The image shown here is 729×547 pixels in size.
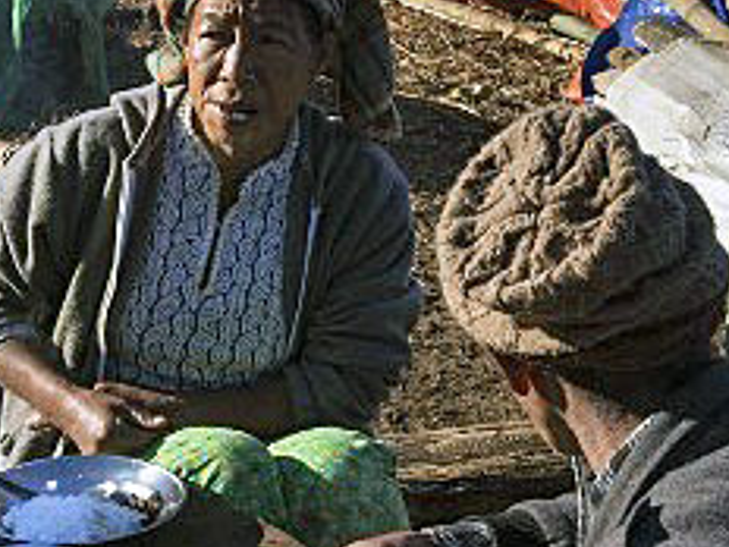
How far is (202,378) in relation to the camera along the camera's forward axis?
384 cm

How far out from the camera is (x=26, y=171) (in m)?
3.76

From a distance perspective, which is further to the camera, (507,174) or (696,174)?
(696,174)

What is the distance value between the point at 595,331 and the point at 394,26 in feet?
23.4

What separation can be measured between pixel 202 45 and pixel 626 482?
5.94ft

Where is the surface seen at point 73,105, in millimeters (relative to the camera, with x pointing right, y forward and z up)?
(-1157, 7590, 670)

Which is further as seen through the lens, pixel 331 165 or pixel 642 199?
pixel 331 165

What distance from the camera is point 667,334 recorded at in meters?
2.08

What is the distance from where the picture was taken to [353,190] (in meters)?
3.82

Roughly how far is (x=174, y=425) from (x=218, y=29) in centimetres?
76

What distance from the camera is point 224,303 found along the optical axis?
12.5ft

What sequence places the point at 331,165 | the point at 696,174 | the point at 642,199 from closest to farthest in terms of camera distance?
the point at 642,199 → the point at 331,165 → the point at 696,174

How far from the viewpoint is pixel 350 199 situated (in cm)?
381

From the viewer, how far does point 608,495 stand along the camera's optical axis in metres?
2.11

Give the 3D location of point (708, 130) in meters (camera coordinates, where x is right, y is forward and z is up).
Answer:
(1.09, 6.28, 0.46)

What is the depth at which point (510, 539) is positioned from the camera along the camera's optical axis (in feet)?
9.05

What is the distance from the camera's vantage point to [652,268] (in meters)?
2.01

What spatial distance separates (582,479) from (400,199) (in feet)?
5.17

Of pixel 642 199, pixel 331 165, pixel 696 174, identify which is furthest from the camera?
pixel 696 174

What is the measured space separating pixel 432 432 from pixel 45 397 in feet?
4.86

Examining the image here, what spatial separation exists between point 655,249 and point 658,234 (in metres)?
0.02

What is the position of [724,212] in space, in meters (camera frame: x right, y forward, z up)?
(1.09, 6.04, 0.19)
